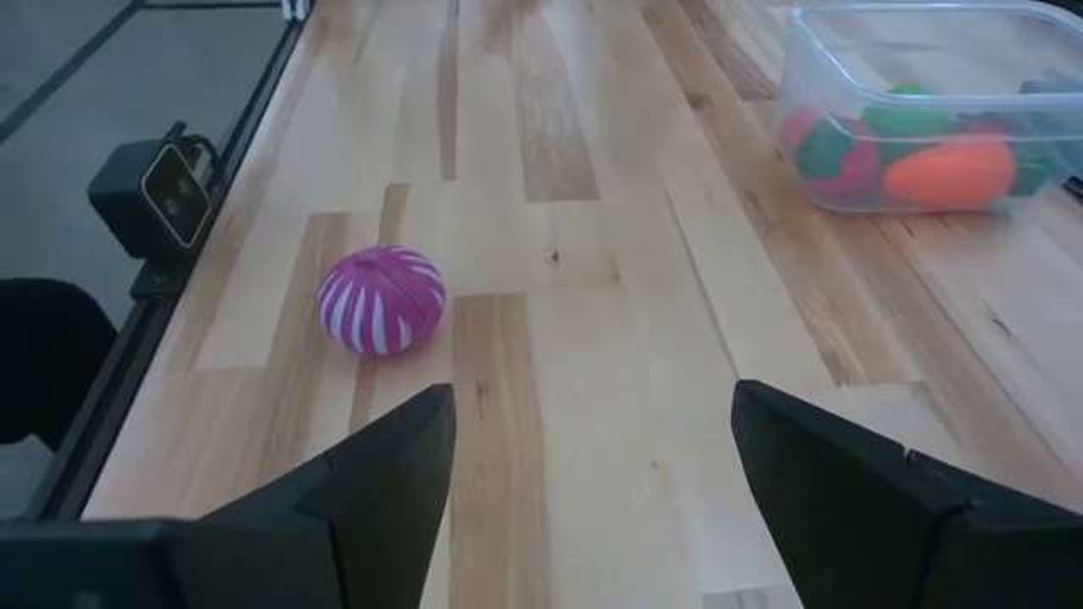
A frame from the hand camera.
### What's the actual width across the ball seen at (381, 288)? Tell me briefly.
Side to side, the width of the ball seen at (381, 288) is about 5.4cm.

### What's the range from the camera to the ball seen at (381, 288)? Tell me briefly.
In this image, the depth of the ball seen at (381, 288) is roughly 23.5cm.

